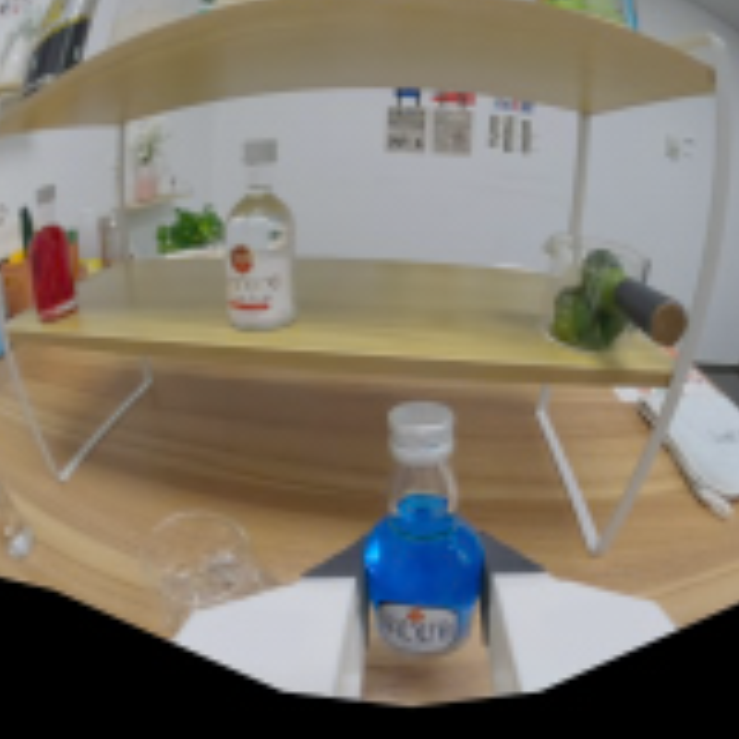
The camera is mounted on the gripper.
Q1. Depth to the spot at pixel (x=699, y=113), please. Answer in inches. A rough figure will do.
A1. 52 in

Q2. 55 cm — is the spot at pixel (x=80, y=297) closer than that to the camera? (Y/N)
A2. Y

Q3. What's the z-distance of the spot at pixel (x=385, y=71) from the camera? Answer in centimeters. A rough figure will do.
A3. 23 cm

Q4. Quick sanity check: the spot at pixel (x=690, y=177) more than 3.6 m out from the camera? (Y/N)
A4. N

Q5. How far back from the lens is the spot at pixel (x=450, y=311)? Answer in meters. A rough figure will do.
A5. 0.24 m

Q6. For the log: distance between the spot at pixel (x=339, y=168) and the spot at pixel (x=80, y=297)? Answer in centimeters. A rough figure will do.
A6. 179 cm

